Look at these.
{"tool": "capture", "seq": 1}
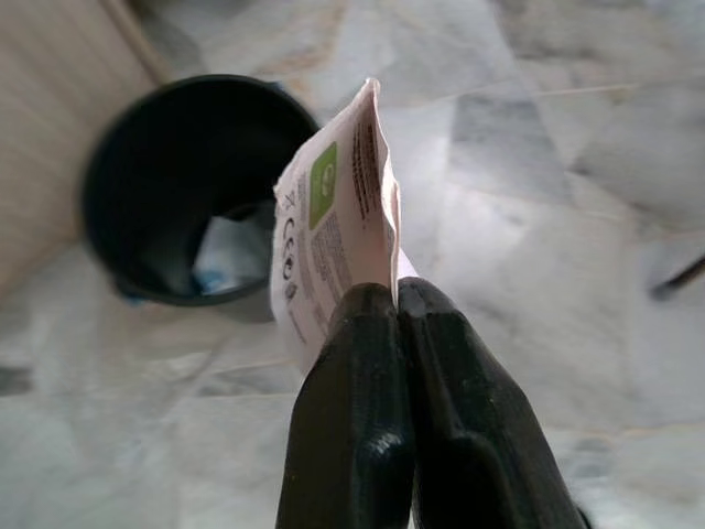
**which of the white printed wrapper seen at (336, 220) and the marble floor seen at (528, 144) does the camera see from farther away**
the marble floor

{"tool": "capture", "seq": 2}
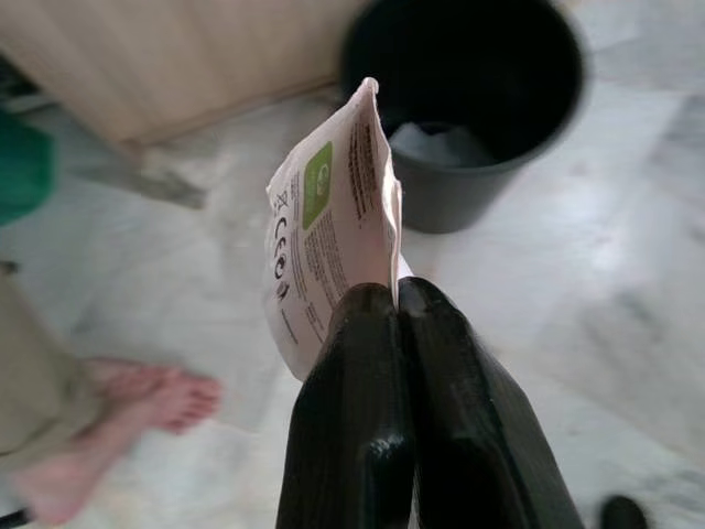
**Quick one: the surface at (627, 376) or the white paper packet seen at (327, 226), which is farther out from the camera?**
the surface at (627, 376)

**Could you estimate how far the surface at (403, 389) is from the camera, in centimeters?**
6.1 cm

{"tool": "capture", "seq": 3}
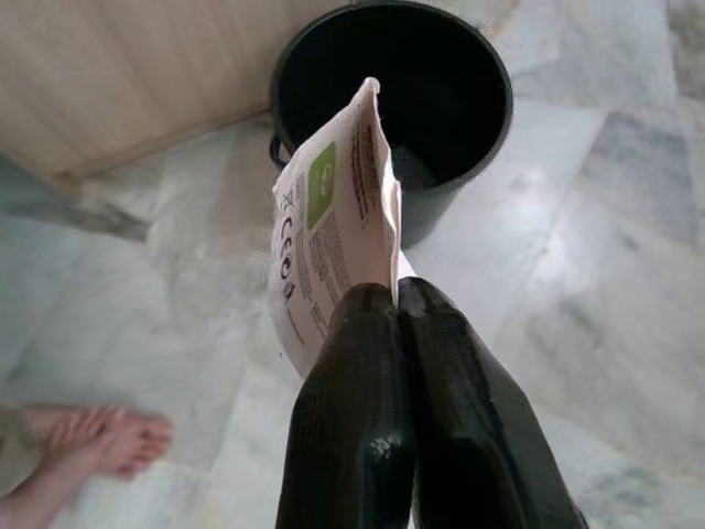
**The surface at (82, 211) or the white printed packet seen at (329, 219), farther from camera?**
the surface at (82, 211)

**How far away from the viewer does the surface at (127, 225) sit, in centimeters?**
81.7 cm

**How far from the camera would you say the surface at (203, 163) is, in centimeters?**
84.2 cm

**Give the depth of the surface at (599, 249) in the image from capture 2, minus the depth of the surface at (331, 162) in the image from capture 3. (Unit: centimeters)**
60.1 cm

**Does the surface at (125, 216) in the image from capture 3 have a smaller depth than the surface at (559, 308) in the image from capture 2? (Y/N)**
N

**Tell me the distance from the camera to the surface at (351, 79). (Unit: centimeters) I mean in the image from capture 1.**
86.2 cm

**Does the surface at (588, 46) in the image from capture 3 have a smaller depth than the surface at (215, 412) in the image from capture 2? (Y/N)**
N

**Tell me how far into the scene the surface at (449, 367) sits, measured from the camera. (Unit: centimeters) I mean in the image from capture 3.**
6.3 cm

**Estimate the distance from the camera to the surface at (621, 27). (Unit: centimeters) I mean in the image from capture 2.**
86.4 cm

